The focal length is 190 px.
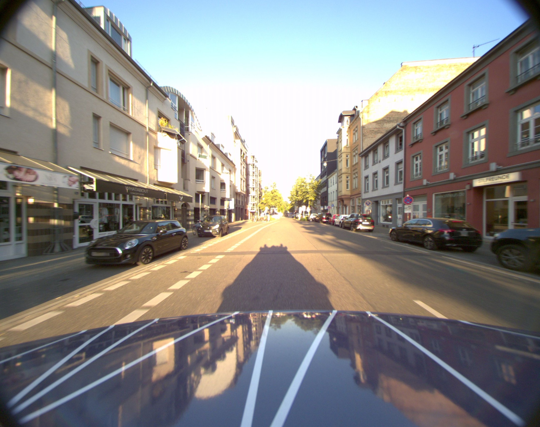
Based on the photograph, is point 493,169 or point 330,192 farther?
point 330,192

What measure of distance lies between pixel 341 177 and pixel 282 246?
86.8 feet

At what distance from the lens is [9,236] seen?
6.55 metres

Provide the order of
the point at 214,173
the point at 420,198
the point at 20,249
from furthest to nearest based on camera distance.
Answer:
the point at 214,173 → the point at 420,198 → the point at 20,249

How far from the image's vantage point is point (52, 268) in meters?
6.12

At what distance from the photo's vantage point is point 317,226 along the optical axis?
23200 mm

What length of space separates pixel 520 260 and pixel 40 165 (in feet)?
52.4

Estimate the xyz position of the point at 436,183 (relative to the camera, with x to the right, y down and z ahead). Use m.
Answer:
(11.59, -2.25, 13.26)

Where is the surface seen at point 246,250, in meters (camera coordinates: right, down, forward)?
(-1.12, 1.63, 8.83)

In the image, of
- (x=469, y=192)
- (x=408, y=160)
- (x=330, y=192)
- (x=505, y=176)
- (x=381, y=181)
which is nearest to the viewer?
(x=505, y=176)

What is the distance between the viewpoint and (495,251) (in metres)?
5.85

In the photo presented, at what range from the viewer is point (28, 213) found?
690 cm

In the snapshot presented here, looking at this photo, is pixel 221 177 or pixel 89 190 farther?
pixel 221 177

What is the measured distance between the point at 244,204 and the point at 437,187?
35.7 metres

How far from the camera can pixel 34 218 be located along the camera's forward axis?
22.9 ft

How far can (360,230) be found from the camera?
19.4 meters

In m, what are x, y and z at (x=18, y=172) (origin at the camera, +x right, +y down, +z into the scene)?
(-7.49, -1.27, 5.62)

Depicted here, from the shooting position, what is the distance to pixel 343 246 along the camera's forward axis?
9438 millimetres

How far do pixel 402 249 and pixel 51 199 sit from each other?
1518cm

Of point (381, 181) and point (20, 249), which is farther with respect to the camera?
point (381, 181)

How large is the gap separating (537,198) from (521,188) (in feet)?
11.3

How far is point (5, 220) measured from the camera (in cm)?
781

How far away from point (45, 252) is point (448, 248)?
1590 cm
